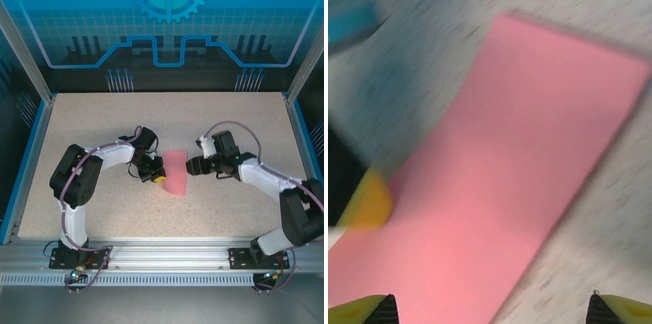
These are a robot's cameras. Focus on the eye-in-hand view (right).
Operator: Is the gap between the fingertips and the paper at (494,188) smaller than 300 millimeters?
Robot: Yes
